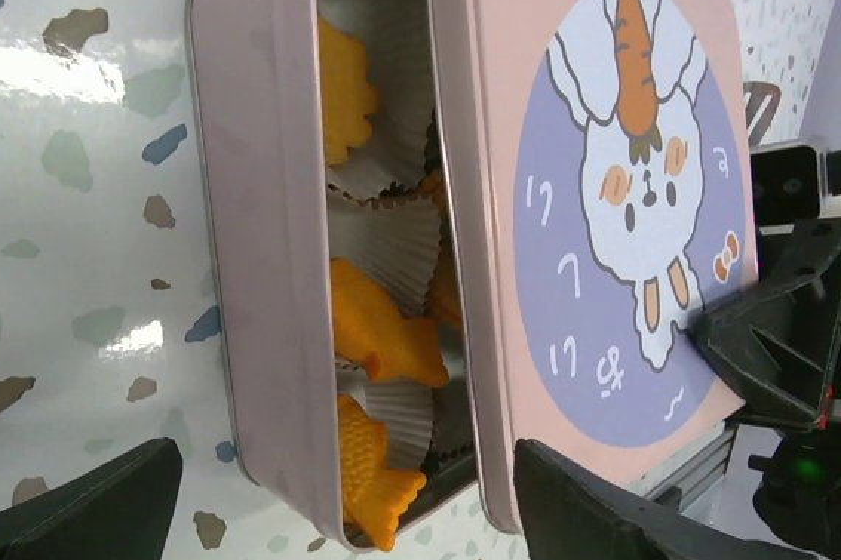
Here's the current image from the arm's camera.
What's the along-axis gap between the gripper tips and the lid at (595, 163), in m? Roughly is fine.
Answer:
0.08 m
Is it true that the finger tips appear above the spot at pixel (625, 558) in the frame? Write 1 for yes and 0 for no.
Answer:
1
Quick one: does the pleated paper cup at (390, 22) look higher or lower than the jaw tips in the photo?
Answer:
higher
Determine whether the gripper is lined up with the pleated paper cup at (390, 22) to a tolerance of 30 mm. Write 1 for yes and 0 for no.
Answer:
0
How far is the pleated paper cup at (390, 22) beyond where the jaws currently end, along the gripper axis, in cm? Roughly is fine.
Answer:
13 cm
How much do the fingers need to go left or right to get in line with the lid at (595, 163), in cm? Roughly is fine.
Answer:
right: 8 cm
